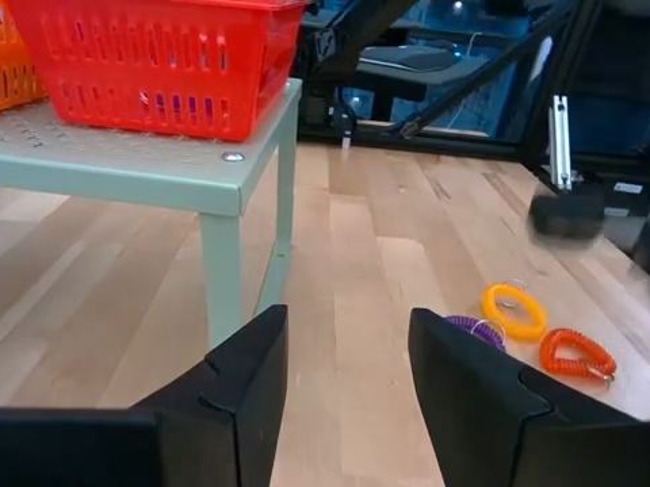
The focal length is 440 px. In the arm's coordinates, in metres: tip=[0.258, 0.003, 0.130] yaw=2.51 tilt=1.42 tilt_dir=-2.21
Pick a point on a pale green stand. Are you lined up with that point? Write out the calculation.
Pale green stand: pixel (138, 156)
Where the gripper would land if lowered straight down: below the picture
Error right in the picture ≈ -0.078 m
Error up in the picture ≈ 0.085 m
Picture right, in the arm's axes = (cos(yaw), sin(yaw)) = (cos(2.51), sin(2.51)) = (-0.807, 0.590)
Picture up, in the arm's axes = (-sin(yaw), cos(yaw)) = (-0.590, -0.807)
Move = error right × picture right + error up × picture up = -0.078 × (-0.807, 0.590) + 0.085 × (-0.590, -0.807) = (0.013, -0.115) m
New position = tip + move = (0.258, 0.003) + (0.013, -0.115) = (0.271, -0.112) m
Distance to move = √(0.013² + (-0.115)²) = 0.116 m
Lined up (within 0.02 m)? 0.116 ≥ 0.02, so no
